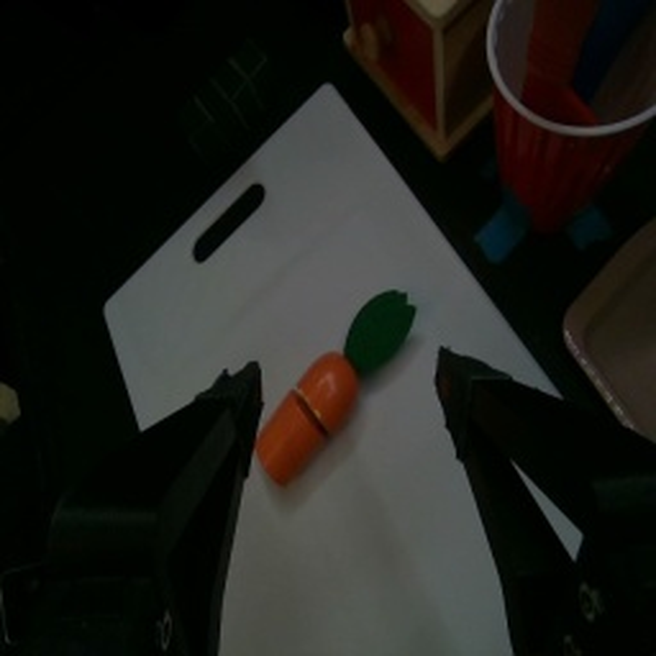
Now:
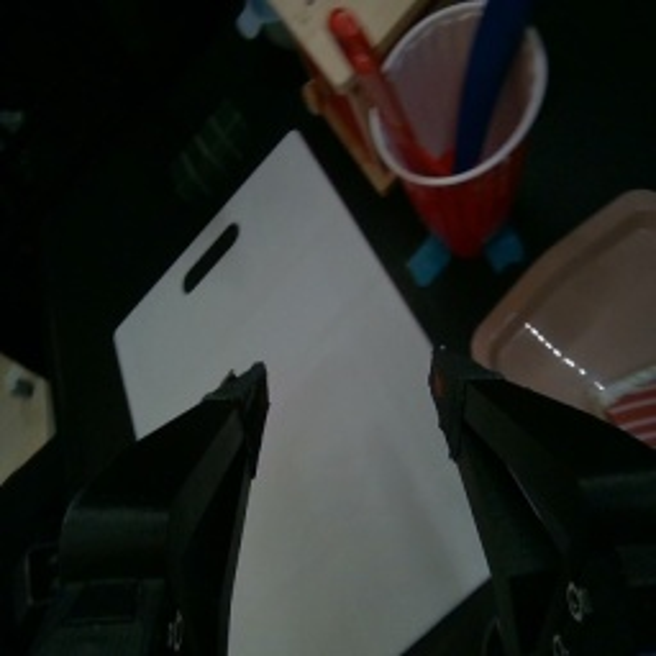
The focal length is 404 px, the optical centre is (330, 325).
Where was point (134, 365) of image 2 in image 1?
[134, 341]
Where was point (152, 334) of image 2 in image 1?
[156, 305]
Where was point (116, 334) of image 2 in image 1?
[106, 307]
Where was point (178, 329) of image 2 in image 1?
[190, 300]
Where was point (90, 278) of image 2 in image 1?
[70, 237]
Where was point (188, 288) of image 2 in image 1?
[199, 257]
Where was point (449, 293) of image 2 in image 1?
[527, 271]
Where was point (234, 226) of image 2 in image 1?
[258, 187]
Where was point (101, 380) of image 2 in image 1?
[89, 358]
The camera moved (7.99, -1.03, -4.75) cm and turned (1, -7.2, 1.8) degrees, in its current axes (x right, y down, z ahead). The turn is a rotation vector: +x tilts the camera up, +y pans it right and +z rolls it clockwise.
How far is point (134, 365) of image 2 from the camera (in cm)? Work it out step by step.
Match in image 1: (134, 341)
Lens distortion: small, but non-square pixels can throw off triangulation
Estimated depth ≈ 43.3 cm
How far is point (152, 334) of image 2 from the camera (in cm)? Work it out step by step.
Match in image 1: (156, 305)
Lens distortion: small
Without the rotation = (156, 305) rotated by (-1, 7.2, -1.8) degrees = (213, 317)
Parallax in x = 213 − 152 = 61 px
Pixels from centre = 213 − 330 = -117 px
Depth = (focal length × move right − pixels from centre × move ahead) ÷ parallax = (404 × 7.99 − (-117) × (-4.75)) ÷ 61 = (3227.96 − 555.75) ÷ 61 = 2672.21 ÷ 61 = 43.8 cm
